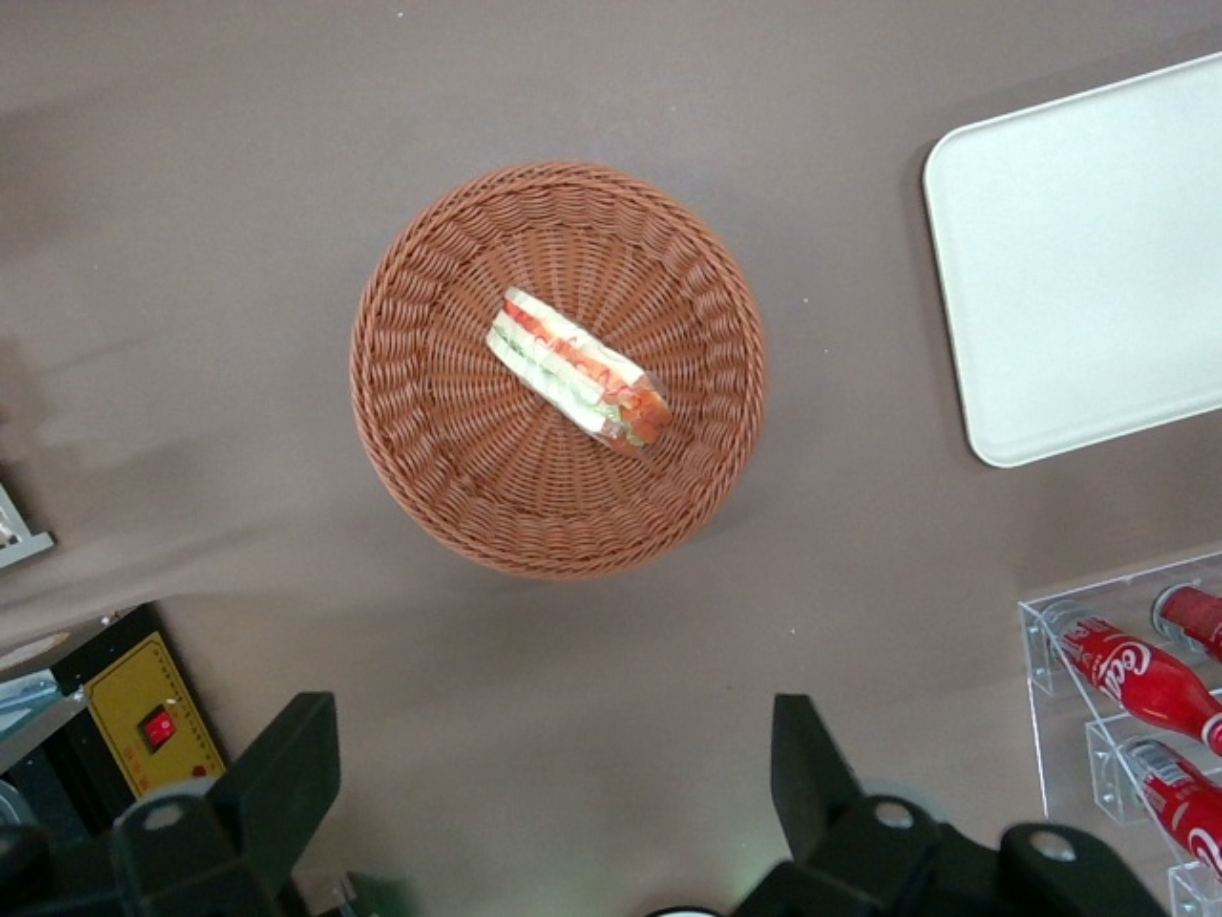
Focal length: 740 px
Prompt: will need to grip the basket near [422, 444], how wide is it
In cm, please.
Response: Maybe 29.1cm.

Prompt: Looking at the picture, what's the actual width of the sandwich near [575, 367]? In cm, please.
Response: Probably around 5.1cm.

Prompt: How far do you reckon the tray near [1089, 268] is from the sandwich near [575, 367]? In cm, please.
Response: approx 41.9cm

